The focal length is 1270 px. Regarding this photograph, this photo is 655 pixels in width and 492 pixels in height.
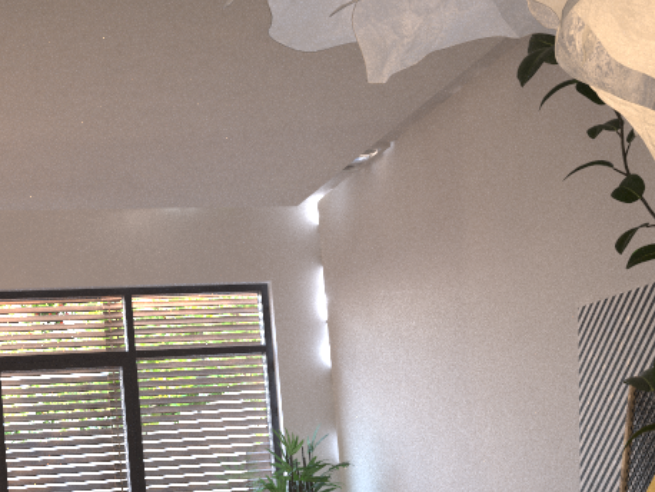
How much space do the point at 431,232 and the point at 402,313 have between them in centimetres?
71

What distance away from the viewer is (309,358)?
10.0m

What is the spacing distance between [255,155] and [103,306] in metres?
2.11

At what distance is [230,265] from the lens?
9993 millimetres

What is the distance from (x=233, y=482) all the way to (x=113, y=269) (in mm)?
1906

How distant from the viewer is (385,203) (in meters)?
9.03

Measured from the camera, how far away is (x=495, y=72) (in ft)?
24.6

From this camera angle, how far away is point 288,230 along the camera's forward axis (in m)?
10.2

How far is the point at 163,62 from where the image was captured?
659cm

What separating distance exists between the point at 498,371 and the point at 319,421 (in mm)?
2787

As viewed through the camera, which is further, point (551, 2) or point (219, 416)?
point (219, 416)

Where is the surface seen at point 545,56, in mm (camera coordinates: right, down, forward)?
(761, -656, 4674)

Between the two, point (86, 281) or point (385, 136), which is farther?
point (86, 281)

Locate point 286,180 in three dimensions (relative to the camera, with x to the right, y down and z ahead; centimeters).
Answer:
(-29, -45, 913)

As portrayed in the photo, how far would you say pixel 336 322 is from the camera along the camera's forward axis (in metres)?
9.95

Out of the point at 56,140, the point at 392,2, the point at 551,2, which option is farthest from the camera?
the point at 56,140

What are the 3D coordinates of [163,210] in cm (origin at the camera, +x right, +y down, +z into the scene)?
(-127, -27, 991)

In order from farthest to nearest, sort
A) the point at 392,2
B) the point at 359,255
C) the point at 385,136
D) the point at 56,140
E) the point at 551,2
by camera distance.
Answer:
the point at 359,255, the point at 385,136, the point at 56,140, the point at 392,2, the point at 551,2

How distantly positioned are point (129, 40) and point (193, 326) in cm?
403

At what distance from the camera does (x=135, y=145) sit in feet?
26.0

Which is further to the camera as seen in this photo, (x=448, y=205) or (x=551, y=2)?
(x=448, y=205)

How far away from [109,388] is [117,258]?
3.29ft

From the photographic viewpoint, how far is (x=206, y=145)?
26.5 ft
